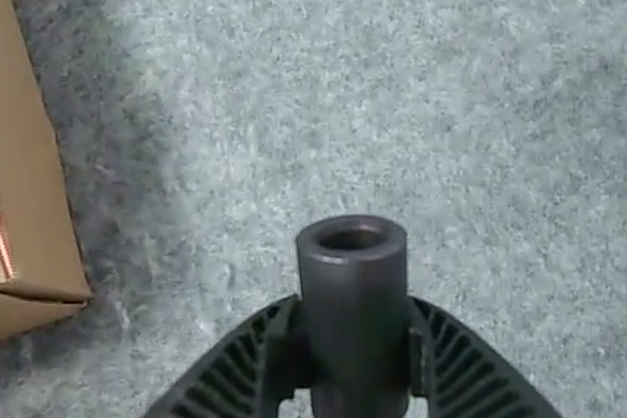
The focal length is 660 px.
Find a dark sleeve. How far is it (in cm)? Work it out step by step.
Pixel: (351, 297)
Edge pixels: (304, 327), (408, 322)
Apparent size = √((408 − 304)² + (327 − 322)²) = 104 px
Actual size ≈ 2.0 cm
Depth = focal length × actual size / apparent size = 660 × 2.0 / 104 = 12.7 cm
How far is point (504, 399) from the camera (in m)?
0.10
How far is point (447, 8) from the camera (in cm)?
29.2
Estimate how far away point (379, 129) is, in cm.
28.4
